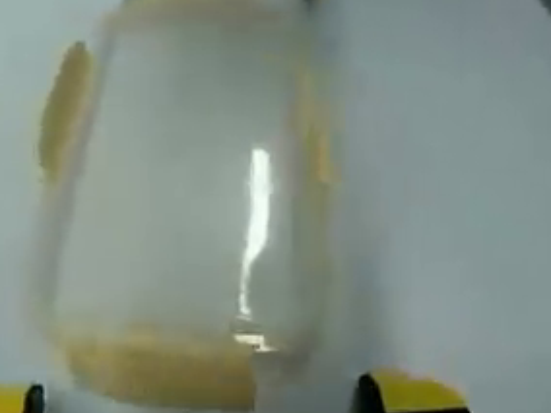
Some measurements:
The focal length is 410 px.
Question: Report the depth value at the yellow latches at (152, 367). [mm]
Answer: about 127 millimeters

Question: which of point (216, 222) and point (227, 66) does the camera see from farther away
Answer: point (227, 66)

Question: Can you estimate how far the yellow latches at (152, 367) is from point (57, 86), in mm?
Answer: about 143 millimeters

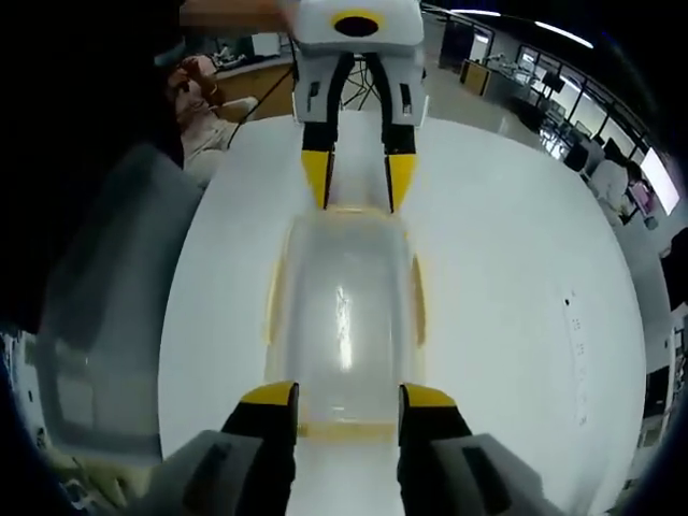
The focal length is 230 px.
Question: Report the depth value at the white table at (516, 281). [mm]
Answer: about 247 millimeters

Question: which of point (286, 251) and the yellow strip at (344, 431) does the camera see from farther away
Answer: point (286, 251)

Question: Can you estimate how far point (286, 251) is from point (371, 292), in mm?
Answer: about 110 millimeters

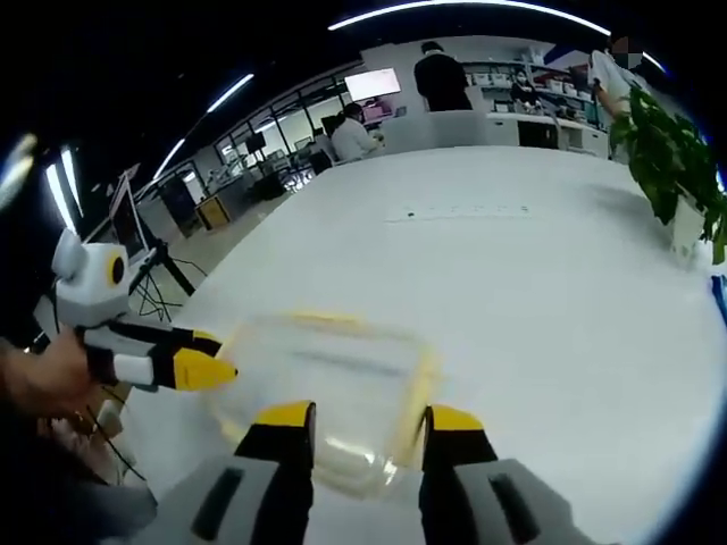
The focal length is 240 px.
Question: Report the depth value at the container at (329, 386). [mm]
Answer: about 199 millimeters

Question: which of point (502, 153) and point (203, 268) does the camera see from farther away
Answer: point (203, 268)

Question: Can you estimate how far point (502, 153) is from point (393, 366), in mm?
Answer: about 797 millimeters

